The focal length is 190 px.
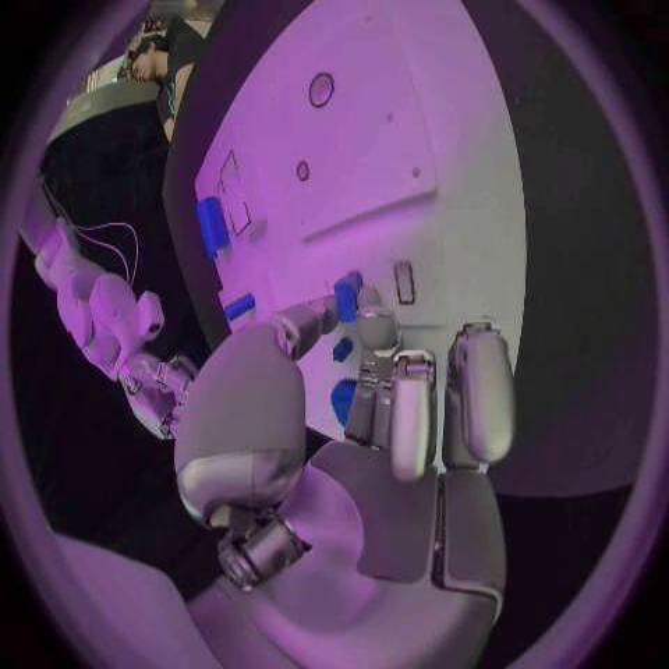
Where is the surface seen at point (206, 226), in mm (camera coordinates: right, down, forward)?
(-168, -114, 197)

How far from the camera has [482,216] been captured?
0.08 m

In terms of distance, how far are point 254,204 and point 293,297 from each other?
86 mm

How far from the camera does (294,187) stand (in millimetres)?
132

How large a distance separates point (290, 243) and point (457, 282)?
140 mm

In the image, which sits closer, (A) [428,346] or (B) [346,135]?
(B) [346,135]

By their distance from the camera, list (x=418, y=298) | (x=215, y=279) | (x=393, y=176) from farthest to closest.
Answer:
(x=215, y=279) > (x=418, y=298) > (x=393, y=176)

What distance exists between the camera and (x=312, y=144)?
4.29 inches

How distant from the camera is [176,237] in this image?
1.335 feet

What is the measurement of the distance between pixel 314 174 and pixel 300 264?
6.5 centimetres

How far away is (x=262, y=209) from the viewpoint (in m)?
0.16

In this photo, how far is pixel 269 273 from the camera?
0.20 m

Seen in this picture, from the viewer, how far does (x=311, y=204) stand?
0.427ft

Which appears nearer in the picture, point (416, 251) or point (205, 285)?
point (416, 251)

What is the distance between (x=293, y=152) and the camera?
12.0 centimetres

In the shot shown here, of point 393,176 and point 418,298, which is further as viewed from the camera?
point 418,298

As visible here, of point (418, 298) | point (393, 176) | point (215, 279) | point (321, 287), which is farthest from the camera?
point (215, 279)

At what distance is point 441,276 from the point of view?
101 millimetres

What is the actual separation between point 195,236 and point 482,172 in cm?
45.1

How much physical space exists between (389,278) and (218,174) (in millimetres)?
253

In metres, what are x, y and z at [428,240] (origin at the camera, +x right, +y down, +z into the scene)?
(0.055, -0.045, 0.098)

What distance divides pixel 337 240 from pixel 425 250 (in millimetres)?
65

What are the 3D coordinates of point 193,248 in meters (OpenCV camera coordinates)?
(-0.324, -0.158, 0.340)
